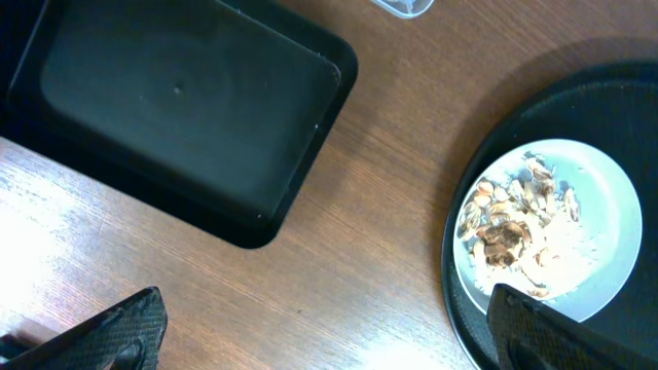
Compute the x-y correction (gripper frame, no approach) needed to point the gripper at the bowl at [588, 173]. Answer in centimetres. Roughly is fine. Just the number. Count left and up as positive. (-25, -6)
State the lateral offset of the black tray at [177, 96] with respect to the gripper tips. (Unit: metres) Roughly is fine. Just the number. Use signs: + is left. 0.13
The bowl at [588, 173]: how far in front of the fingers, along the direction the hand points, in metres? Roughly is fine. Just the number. 0.22
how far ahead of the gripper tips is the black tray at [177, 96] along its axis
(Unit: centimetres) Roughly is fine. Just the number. 23
